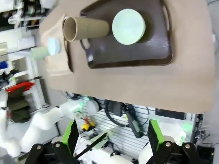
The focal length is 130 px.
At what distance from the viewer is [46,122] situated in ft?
2.692

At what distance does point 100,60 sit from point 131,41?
21.8cm

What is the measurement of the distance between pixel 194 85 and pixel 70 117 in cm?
96.8

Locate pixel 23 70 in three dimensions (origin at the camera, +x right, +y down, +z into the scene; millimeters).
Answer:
(-2750, -400, 3545)

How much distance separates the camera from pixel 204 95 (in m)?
0.325

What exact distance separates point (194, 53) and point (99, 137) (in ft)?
2.528

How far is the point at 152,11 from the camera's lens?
36.0 centimetres

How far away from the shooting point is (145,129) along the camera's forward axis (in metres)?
0.698

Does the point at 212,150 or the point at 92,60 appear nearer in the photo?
the point at 92,60

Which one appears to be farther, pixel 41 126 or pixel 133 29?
pixel 41 126

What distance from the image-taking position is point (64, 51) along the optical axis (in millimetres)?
745

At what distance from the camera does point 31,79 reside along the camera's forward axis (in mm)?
3756

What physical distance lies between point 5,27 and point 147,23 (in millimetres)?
4408

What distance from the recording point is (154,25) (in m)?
0.372

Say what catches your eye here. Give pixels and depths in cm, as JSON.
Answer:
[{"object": "table", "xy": [156, 83], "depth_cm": 43.2}, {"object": "green cup", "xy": [40, 53], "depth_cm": 79.7}, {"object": "brown cup", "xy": [86, 29], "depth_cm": 40.1}, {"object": "green bowl", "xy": [128, 26], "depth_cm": 41.8}, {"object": "blue bowl", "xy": [53, 46], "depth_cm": 74.7}, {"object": "dark tray", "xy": [138, 57], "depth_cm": 44.8}]

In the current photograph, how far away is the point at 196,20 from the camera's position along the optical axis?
281 mm

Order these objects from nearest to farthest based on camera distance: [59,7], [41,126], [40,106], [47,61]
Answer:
[59,7], [41,126], [47,61], [40,106]

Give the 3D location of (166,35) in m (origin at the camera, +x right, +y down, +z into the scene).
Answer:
(0.175, -0.142, 0.355)
